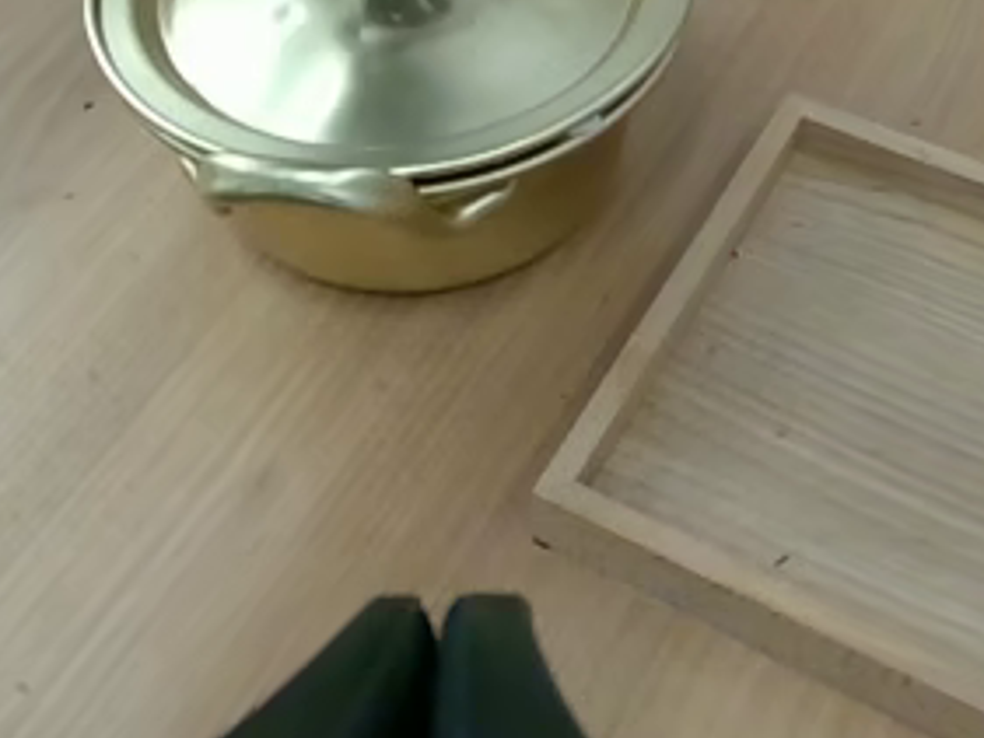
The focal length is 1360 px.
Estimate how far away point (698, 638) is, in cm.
33.8
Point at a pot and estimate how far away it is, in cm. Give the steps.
Location: (390, 29)
Edge pixels: (94, 36), (671, 55)
Size in pixels = sqrt((671 - 94)^2 + (55 - 36)^2) = 577 px
Physical size: about 15.6 cm
Distance from the camera = focal length * physical size / size in pixels = 1360 * 15.6 / 577 = 36.8 cm
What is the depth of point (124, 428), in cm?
37.4
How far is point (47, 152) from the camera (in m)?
0.438
